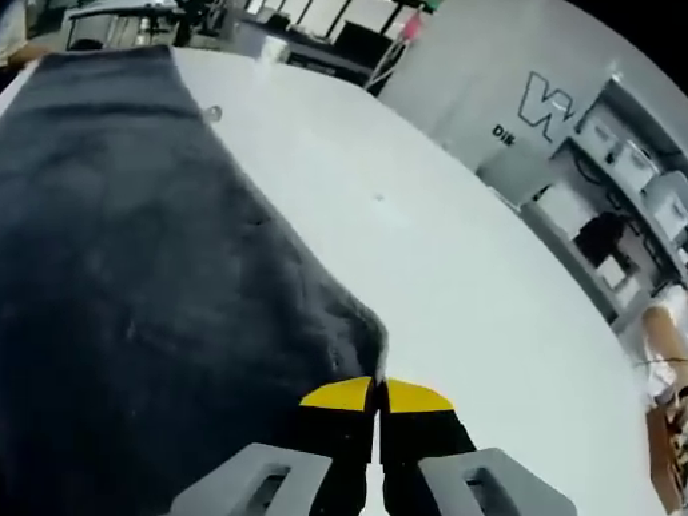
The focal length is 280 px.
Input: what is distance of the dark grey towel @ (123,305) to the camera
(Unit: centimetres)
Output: Maybe 12.7 cm.
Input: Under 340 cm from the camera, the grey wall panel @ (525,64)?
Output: Yes
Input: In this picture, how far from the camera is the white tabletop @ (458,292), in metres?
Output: About 0.289 m.
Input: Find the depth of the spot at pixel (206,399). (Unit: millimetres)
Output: 123 mm, roughly.
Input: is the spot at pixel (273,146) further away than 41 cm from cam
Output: No
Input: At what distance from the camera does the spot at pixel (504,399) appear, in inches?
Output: It's roughly 8.1 in from the lens.
